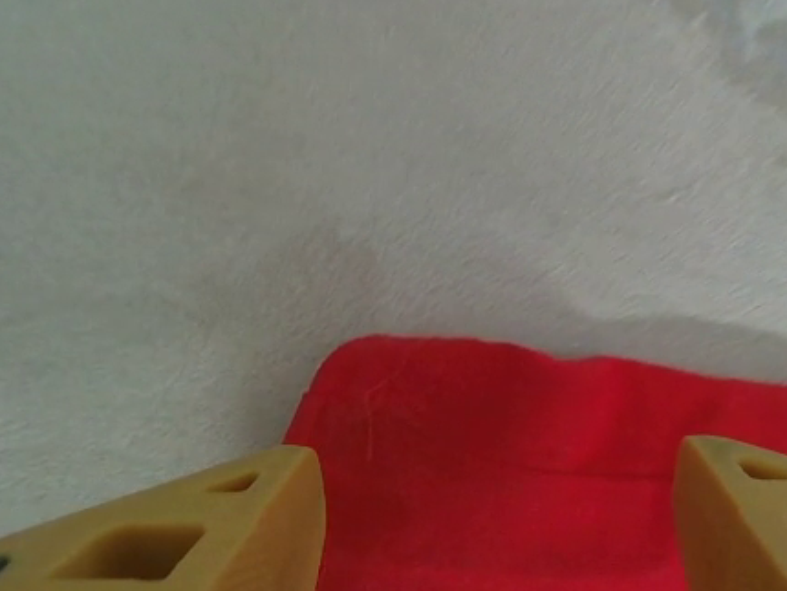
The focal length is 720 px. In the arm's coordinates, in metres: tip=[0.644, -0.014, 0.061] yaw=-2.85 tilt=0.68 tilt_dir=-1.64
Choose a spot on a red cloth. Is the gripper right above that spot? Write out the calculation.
Red cloth: at (500, 476)
Where the gripper would land: (444, 440)
Gap right in the picture ~ 0.010 m
Gap up in the picture ~ -0.006 m
Picture right, in the arm's axes = (cos(yaw), sin(yaw)) = (cos(-2.85), sin(-2.85)) = (-0.958, -0.287)
Picture up, in the arm's axes = (-sin(yaw), cos(yaw)) = (0.287, -0.958)
Move = gap right * picture right + gap up * picture up = 0.010 * (-0.958, -0.287) + (-0.006) * (0.287, -0.958) = (-0.011, 0.003) m
New position = tip + move = (0.644, -0.014) + (-0.011, 0.003) = (0.633, -0.011) m
Length of the move = sqrt((-0.011)**2 + 0.003**2) = 0.011 m
Lined up (within 0.02 m)? 0.011 < 0.02, so yes
